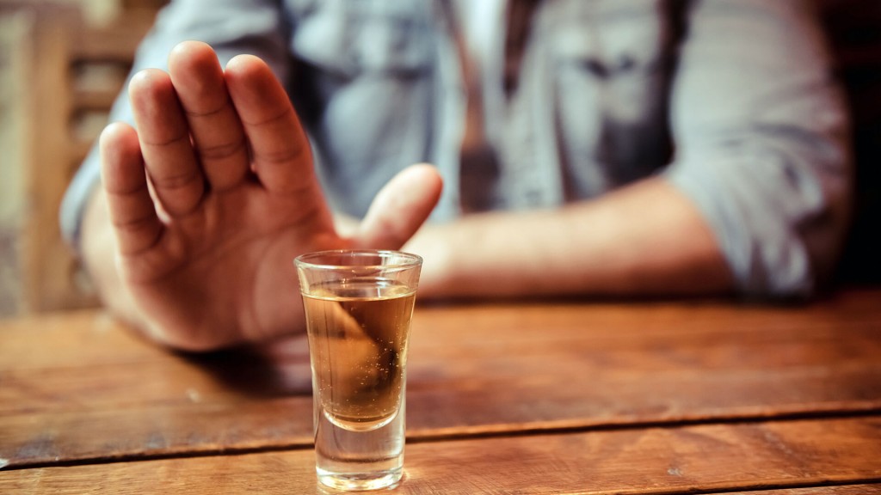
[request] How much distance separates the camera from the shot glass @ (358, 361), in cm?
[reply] 36.6 centimeters
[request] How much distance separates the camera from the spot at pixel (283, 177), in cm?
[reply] 43.6 centimeters
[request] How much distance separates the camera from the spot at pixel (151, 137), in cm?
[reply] 40.0 centimeters
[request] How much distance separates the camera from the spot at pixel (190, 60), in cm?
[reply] 37.7 centimeters
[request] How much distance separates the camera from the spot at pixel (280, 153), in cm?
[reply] 42.4 centimeters
